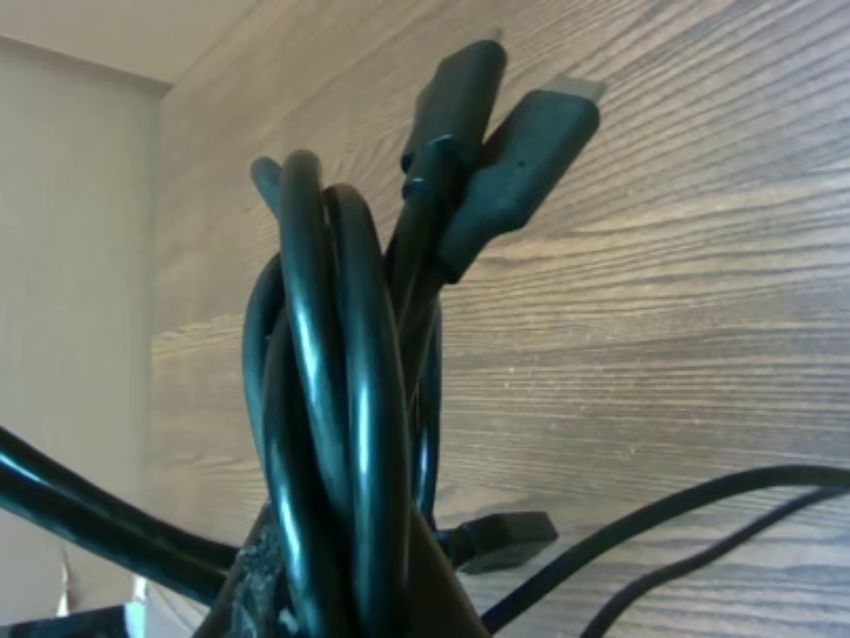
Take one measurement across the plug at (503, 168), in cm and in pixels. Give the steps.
Real size ~ 1.2 cm
Endpoints: (481, 152), (544, 199)
Size in the image = sqrt((544 - 481)**2 + (199 - 152)**2) = 79 px
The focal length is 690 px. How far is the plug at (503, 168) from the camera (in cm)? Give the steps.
Depth = focal length * real size / size in the image = 690 * 1.2 / 79 = 10.5 cm
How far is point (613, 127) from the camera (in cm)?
40.0
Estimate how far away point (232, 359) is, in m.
0.766
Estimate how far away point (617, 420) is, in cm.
38.3
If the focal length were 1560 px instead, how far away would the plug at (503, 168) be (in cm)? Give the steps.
Depth = focal length * real size / size in the image = 1560 * 1.2 / 79 = 23.7 cm
